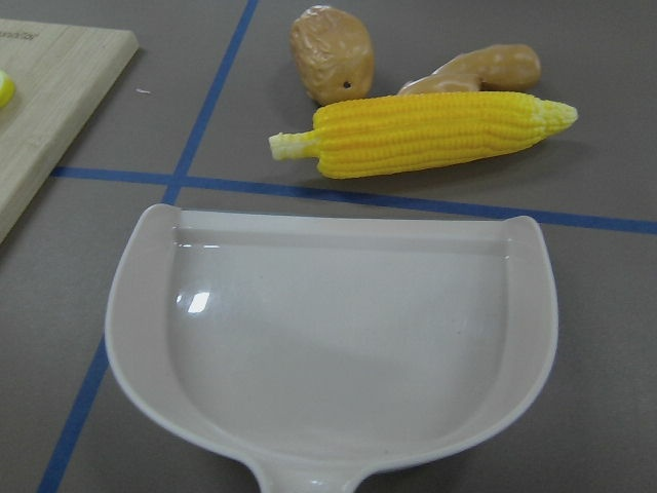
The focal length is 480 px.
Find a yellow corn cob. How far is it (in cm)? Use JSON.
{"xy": [412, 133], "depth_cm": 30.4}
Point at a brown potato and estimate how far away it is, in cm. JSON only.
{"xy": [330, 40], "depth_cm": 34.3}
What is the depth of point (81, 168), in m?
0.357
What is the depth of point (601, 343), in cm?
26.3
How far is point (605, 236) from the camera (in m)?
0.301
